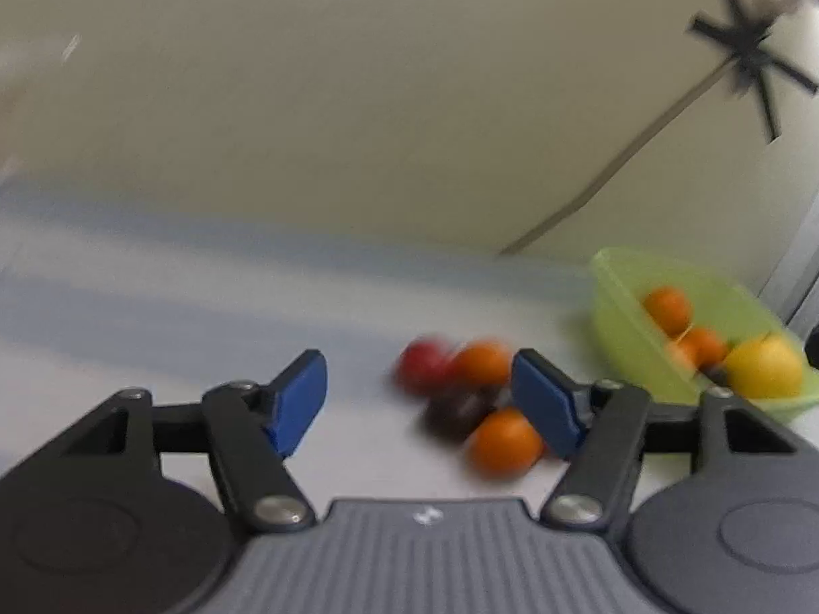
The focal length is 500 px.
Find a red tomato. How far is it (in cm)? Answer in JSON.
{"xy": [424, 369], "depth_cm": 24.7}
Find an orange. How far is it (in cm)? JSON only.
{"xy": [506, 445], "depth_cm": 20.8}
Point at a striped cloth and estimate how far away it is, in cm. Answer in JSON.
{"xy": [21, 308], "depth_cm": 21.0}
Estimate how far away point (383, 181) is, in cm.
39.0
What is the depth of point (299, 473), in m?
0.196
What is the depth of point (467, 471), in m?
0.222
